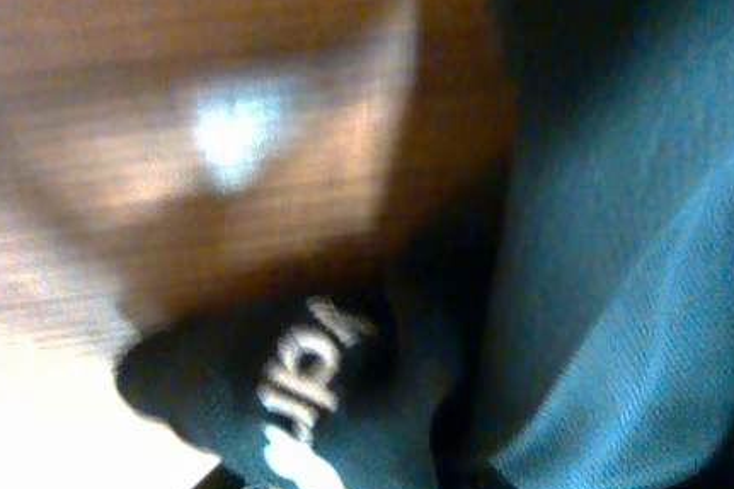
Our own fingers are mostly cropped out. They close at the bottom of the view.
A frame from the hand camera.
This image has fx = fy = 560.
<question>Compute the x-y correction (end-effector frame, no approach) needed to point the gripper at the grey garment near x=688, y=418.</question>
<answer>Right 5.4 centimeters, up 1.3 centimeters</answer>
